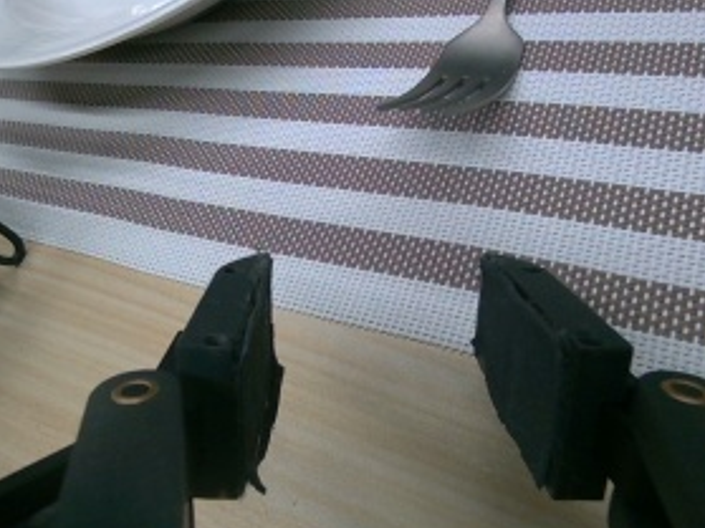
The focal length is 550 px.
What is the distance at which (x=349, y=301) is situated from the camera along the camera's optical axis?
0.447 ft

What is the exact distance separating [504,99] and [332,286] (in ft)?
0.228

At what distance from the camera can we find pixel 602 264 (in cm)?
12.2

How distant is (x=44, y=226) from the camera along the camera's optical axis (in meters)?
0.185

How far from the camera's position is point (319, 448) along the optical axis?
0.399 ft

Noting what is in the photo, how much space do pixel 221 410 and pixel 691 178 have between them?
11.4 centimetres

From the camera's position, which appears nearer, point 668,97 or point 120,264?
point 668,97

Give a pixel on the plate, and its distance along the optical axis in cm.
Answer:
(72, 1), 23.7 cm

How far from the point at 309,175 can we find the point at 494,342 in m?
0.085

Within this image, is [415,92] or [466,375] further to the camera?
[415,92]

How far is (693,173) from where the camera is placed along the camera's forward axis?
4.95 inches

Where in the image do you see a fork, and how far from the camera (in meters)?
(468,64), 0.153 meters

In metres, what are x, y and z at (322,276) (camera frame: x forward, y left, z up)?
(0.142, 0.008, -0.003)

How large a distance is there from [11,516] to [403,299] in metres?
0.091

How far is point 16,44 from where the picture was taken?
18.7 centimetres

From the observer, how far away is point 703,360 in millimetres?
108

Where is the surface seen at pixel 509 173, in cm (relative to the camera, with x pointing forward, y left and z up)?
(14.0, -3.9, 2.3)

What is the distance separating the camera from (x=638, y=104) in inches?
5.43

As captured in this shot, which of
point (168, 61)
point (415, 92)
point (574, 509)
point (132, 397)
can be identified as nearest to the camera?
point (132, 397)
